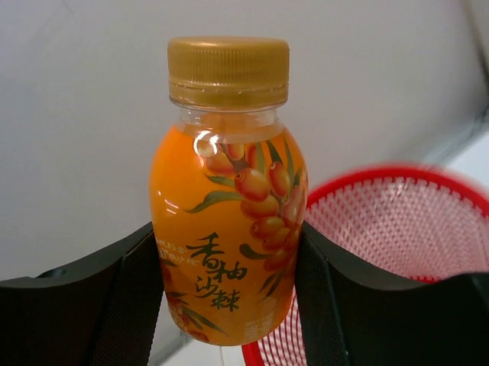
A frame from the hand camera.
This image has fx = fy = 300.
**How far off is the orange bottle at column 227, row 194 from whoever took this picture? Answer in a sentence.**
Measured from the camera, the orange bottle at column 227, row 194 is 89 millimeters away.

